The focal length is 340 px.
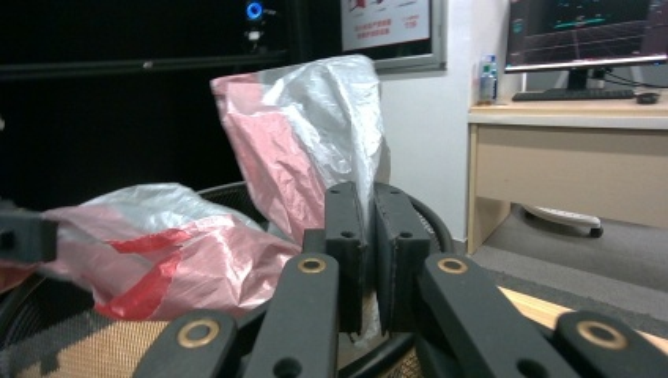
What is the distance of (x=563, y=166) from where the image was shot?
1.334 metres

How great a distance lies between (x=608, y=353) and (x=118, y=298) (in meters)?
0.192

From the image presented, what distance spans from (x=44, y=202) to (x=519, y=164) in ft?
5.870

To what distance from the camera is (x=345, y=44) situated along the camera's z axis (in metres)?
1.798

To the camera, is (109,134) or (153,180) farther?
(153,180)

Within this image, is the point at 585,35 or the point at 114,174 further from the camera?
the point at 585,35

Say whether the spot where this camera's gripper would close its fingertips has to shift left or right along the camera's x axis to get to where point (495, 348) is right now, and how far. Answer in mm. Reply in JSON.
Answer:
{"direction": "right", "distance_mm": 18}

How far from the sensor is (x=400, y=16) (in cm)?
155.2

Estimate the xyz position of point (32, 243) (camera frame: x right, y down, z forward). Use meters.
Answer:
(-0.150, 0.027, 0.169)

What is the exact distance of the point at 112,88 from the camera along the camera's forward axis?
1209 millimetres

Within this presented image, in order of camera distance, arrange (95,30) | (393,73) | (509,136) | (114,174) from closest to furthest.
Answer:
1. (95,30)
2. (114,174)
3. (509,136)
4. (393,73)

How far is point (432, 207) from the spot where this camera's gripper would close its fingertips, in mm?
1756

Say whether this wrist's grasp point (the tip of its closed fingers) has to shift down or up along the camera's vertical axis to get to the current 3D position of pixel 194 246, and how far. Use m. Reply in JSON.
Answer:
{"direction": "down", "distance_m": 0.023}

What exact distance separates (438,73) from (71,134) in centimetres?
145.0

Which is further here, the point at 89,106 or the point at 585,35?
the point at 585,35

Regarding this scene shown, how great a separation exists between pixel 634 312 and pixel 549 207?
0.467 m

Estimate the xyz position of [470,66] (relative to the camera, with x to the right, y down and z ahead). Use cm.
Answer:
(57.7, -51.3, 143.5)

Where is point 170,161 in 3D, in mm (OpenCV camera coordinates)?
(-675, -115, 1423)

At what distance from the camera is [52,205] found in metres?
1.152

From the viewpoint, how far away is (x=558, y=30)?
151.8 cm

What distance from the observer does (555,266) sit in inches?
61.72

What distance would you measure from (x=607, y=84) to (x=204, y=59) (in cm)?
193.3

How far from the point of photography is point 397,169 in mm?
1851

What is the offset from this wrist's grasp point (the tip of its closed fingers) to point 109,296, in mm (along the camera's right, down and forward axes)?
(-122, 48, 59)

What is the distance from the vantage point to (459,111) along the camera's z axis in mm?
1525

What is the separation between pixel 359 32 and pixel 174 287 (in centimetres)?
177.4

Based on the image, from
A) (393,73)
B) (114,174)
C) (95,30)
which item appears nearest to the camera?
(95,30)
